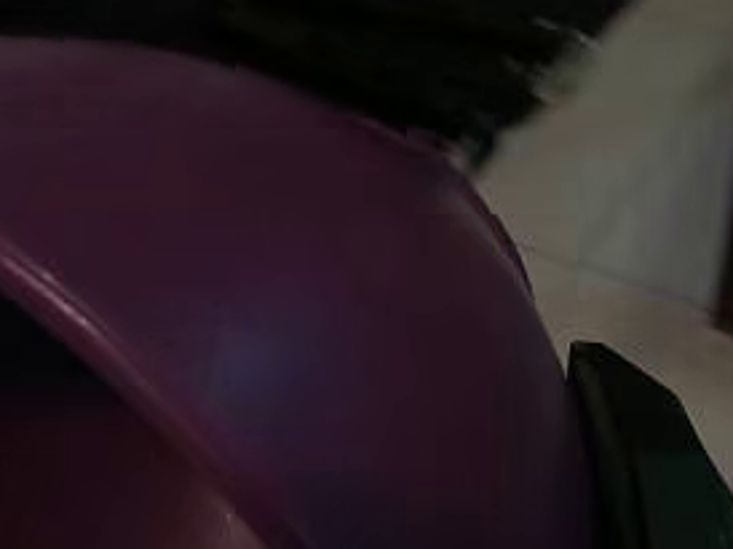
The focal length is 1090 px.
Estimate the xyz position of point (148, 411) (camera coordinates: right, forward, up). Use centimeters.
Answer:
(-1.2, 5.9, -0.7)

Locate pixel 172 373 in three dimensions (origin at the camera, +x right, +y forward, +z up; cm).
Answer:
(-1.1, 6.0, -0.5)

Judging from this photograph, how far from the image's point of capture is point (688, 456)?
84 mm

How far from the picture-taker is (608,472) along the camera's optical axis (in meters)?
0.080

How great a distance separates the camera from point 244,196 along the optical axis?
0.233 ft

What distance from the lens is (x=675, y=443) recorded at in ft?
0.280

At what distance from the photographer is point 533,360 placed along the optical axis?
0.258 ft

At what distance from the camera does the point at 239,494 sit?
0.059m

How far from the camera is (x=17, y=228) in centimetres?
6.2

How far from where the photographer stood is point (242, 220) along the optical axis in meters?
0.069

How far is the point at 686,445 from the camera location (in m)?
0.086

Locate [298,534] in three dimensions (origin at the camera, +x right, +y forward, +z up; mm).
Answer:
(-4, 59, -14)
